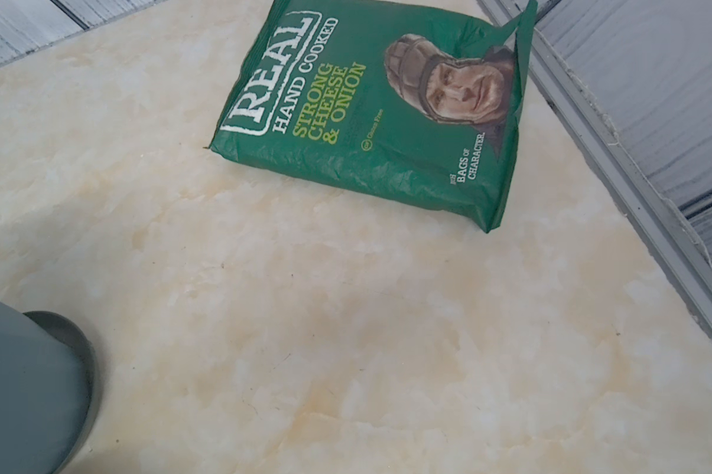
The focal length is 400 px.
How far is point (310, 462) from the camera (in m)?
0.255
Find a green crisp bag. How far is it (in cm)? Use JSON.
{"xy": [370, 103], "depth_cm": 31.6}
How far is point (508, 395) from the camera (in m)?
0.251
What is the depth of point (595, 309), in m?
0.262
